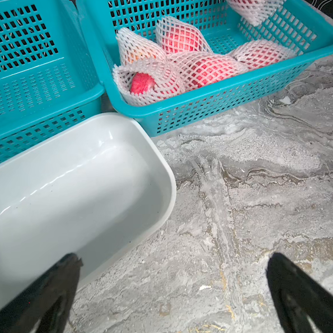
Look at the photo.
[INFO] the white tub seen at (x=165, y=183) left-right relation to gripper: left
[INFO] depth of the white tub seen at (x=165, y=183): 233mm
